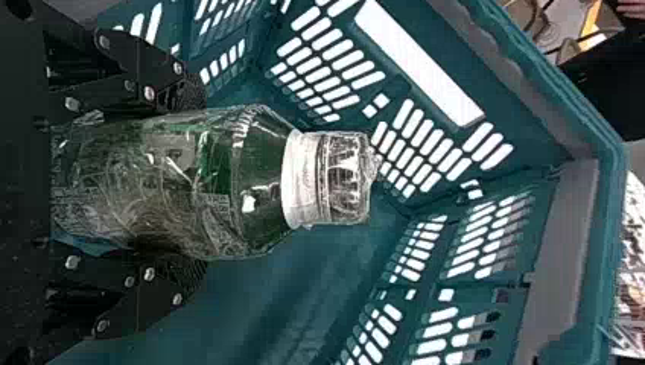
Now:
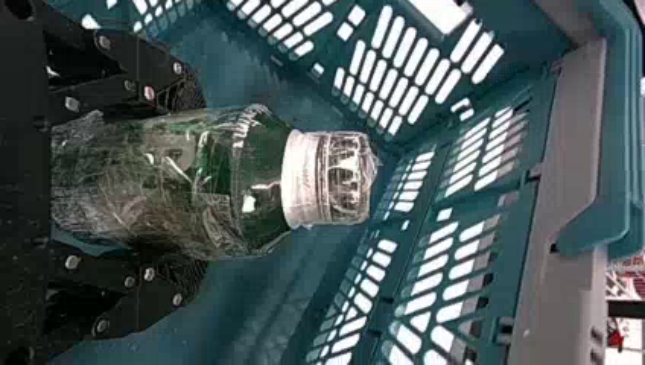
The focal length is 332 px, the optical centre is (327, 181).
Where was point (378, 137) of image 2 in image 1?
[392, 198]
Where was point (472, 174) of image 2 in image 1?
[473, 261]
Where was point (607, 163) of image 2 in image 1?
[586, 289]
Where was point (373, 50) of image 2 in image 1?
[394, 131]
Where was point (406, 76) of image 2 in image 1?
[422, 155]
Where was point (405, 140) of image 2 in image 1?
[416, 205]
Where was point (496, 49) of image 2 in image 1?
[505, 147]
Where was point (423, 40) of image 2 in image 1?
[439, 130]
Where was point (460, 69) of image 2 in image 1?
[470, 157]
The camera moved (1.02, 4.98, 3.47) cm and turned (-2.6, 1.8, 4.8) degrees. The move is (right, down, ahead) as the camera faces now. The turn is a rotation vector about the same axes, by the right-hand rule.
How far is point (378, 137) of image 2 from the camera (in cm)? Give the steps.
Match in image 1: (392, 198)
Lens distortion: small
Without the rotation = (392, 198) rotated by (2.6, -1.8, -4.8) degrees = (382, 178)
Parallax in y = 178 - 137 = 41 px
Pixels from centre = 178 - 181 = -3 px
Depth = (focal length * move down - pixels from centre * move ahead) / parallax = (332 * 4.98 - (-3) * 3.47) / 41 = (1653.36 - (-10.41)) / 41 = 1663.77 / 41 = 40.6 cm
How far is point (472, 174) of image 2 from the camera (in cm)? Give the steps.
Match in image 1: (473, 261)
Lens distortion: small
Without the rotation = (473, 261) rotated by (2.6, -1.8, -4.8) degrees = (465, 233)
Parallax in y = 233 - 174 = 59 px
Pixels from centre = 233 - 181 = 52 px
Depth = (focal length * move down - pixels from centre * move ahead) / parallax = (332 * 4.98 - 52 * 3.47) / 59 = (1653.36 - 180.44) / 59 = 1472.92 / 59 = 25.0 cm
